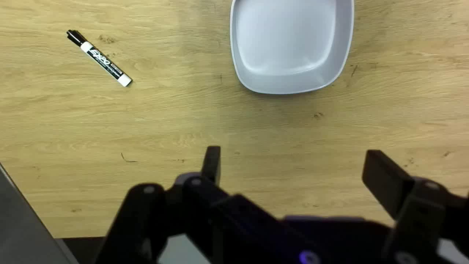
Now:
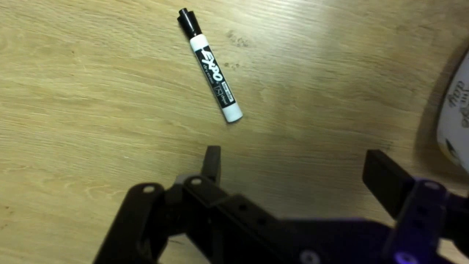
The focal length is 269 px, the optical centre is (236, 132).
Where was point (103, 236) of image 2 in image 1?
[92, 169]
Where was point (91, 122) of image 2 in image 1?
[53, 108]
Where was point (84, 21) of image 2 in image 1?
[20, 53]
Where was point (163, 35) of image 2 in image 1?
[65, 48]
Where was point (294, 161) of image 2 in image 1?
[173, 99]
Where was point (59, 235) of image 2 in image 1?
[69, 174]
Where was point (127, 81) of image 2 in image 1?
[60, 80]
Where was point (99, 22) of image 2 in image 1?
[27, 52]
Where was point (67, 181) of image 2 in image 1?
[58, 144]
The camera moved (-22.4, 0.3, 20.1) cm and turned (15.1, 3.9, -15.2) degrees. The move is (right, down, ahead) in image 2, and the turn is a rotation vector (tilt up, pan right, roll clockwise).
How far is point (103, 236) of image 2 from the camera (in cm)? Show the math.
Match in image 1: (92, 169)
Lens distortion: small
Without the rotation = (92, 169) rotated by (-15.1, -3.9, 15.2) degrees = (44, 201)
Parallax in x = 44 - 103 = -59 px
Pixels from centre = 44 - 236 = -192 px
Depth = (focal length * move right - pixels from centre * move ahead) / parallax = (269 * (-22.4) - (-192) * 20.1) / (-59) = (-6025.6 - (-3859.2)) / (-59) = -2166.4 / (-59) = 36.7 cm
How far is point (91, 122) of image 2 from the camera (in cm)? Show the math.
Match in image 1: (53, 108)
Lens distortion: small
Without the rotation = (53, 108) rotated by (-15.1, -3.9, 15.2) degrees = (32, 127)
Parallax in x = 32 - 91 = -59 px
Pixels from centre = 32 - 236 = -204 px
Depth = (focal length * move right - pixels from centre * move ahead) / parallax = (269 * (-22.4) - (-204) * 20.1) / (-59) = (-6025.6 - (-4100.4)) / (-59) = -1925.2 / (-59) = 32.6 cm
